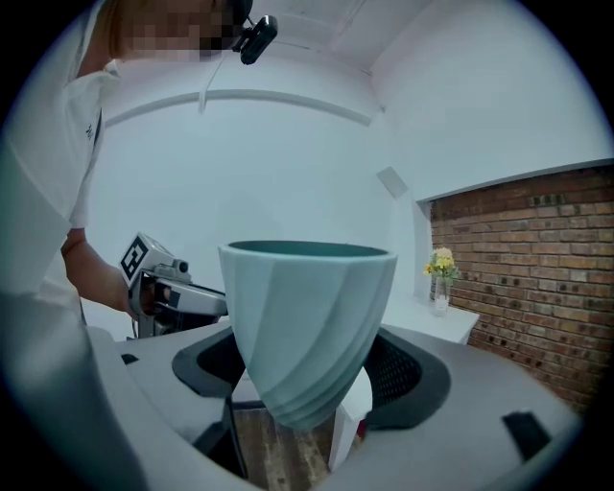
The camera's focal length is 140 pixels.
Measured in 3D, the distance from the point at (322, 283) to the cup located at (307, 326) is 20 mm.
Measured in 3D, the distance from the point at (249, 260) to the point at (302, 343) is 42 mm.
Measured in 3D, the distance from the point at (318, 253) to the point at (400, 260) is 972 mm.
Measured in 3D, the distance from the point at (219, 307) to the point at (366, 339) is 153 mm.
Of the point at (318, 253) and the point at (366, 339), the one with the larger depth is the point at (318, 253).
